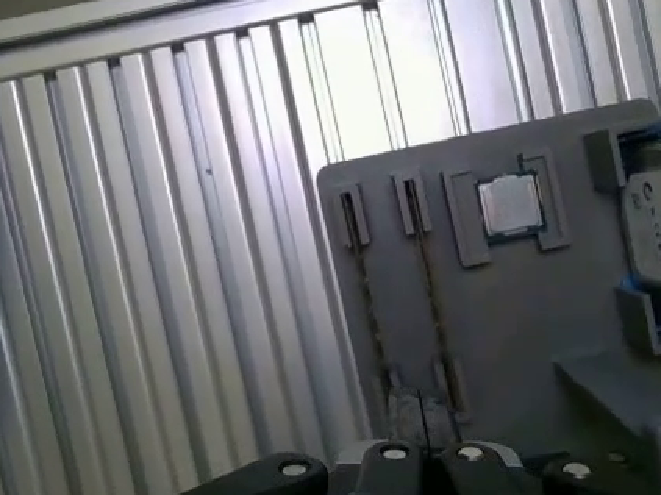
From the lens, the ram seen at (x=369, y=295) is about 36.6 cm away.
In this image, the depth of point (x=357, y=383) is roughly 37.7 cm.
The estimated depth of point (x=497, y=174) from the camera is 35.3 cm.
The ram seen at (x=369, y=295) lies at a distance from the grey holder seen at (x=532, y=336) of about 10.0 cm.
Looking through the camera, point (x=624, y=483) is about 10.2 cm away.
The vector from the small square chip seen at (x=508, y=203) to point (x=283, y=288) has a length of 14.2 cm.
